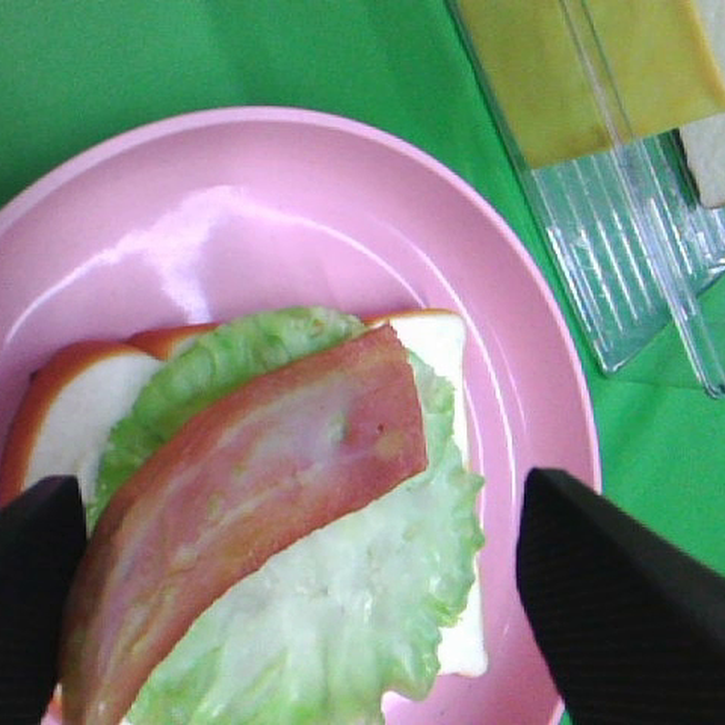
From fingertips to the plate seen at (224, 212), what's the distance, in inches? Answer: 4 in
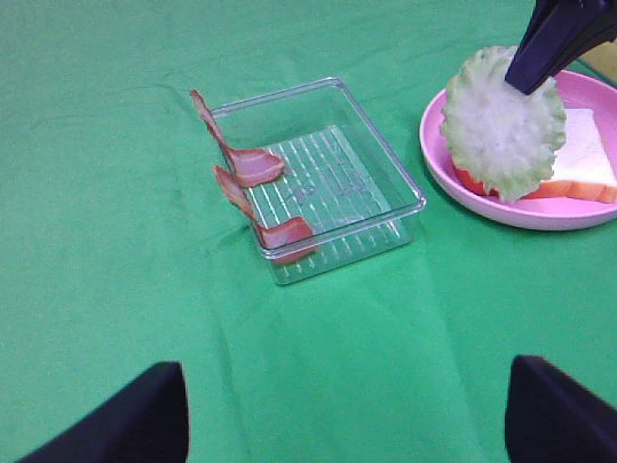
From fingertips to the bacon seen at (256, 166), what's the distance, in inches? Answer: 17 in
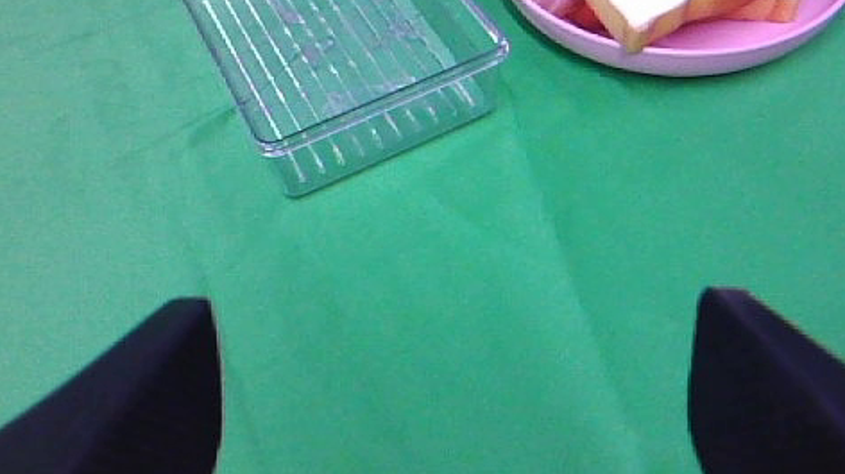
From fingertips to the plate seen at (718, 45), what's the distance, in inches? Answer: 16 in
